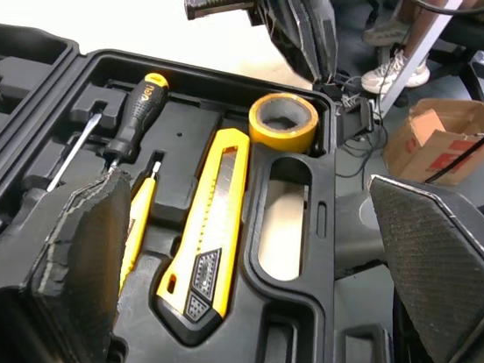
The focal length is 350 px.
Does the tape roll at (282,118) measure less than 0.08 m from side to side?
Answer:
yep
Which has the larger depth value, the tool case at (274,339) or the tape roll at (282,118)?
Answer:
tape roll
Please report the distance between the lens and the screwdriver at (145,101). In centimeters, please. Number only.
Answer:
23.6
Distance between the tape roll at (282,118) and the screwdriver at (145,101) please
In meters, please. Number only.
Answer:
0.096
